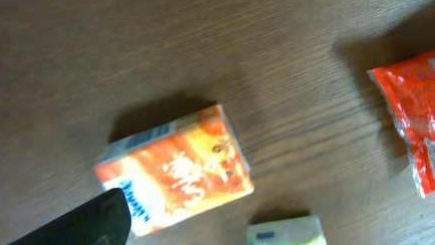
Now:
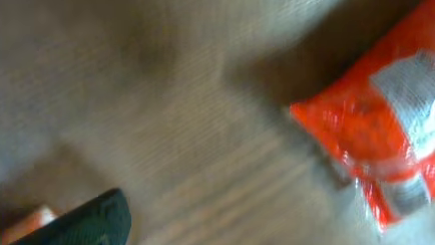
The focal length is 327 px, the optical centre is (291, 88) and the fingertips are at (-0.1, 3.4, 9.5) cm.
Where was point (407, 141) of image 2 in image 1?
out of view
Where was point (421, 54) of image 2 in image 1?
out of view
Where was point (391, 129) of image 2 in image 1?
out of view
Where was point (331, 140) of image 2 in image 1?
[397, 97]
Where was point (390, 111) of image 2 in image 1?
out of view
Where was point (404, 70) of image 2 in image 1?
out of view
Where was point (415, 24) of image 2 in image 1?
out of view
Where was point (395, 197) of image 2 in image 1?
out of view
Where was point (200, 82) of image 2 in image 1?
[318, 49]
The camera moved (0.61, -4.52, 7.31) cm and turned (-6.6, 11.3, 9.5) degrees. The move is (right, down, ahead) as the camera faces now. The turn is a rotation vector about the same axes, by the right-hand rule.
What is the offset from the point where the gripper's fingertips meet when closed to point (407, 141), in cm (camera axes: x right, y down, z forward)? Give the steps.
Match in image 1: out of view, so can't triangulate
Depth by eye ≈ 12.7 cm
Right of the camera = (x - centre x) · depth / focal length = (407 - 291) · 12.7 / 327 = 4.5 cm
Down from the camera = (y - centre y) · depth / focal length = (141 - 88) · 12.7 / 327 = 2.1 cm
Offset = (right, down, depth) - fingertips = (4.5, 2.1, 12.7) - (-0.1, 3.4, 9.5) = (4.6, -1.3, 3.2) cm
If I closed now, would that point be between the fingertips? no
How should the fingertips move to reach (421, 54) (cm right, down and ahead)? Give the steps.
Match in image 1: out of view, so can't triangulate
Depth by eye ≈ 13.0 cm
Right of the camera = (x - centre x) · depth / focal length = (421 - 291) · 13.0 / 327 = 5.2 cm
Down from the camera = (y - centre y) · depth / focal length = (54 - 88) · 13.0 / 327 = -1.4 cm
Offset = (right, down, depth) - fingertips = (5.2, -1.4, 13.0) - (-0.1, 3.4, 9.5) = (5.3, -4.8, 3.5) cm
If I closed now, would that point be between the fingertips? no
